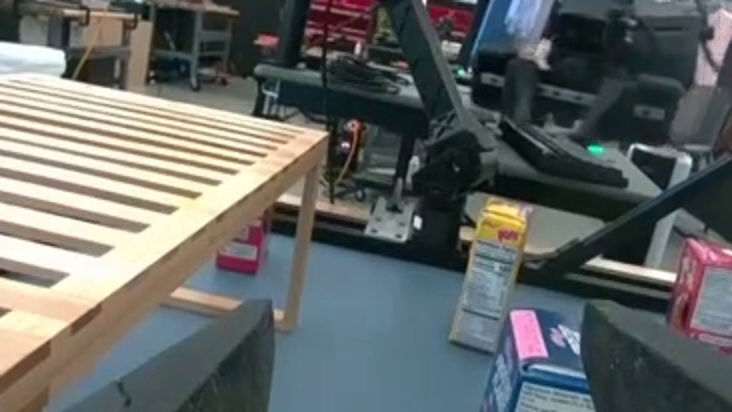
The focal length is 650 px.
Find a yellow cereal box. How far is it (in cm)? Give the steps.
Position in the image: (497, 249)
Opposite edges: (472, 347), (509, 202)
Apparent span = √((509 - 472)² + (347 - 202)²) = 150 px
Actual span ≈ 13.2 cm
Distance from the camera = focal length · actual span / apparent span = 650 · 13.2 / 150 = 57.2 cm
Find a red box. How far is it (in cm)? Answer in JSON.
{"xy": [715, 271], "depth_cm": 53.1}
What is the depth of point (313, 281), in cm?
65.4
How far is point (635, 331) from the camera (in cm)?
9.1
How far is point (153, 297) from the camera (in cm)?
20.9
